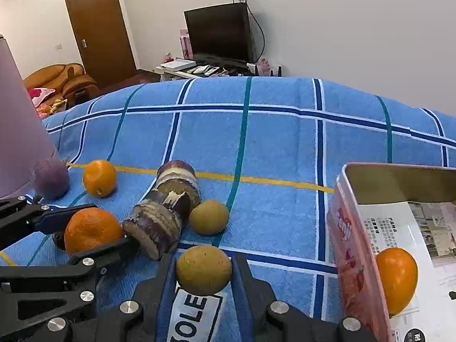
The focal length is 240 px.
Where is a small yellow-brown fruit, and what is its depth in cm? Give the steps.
Location: (203, 269)
Edges: (176, 270), (231, 270)
Span in the image = 231 − 176 = 55 px
Physical span ≈ 2.6 cm
Depth = focal length × physical span ÷ span in the image = 240 × 2.6 ÷ 55 = 11.3 cm
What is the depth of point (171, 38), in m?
2.419
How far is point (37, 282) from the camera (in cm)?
10.3
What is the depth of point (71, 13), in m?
2.726
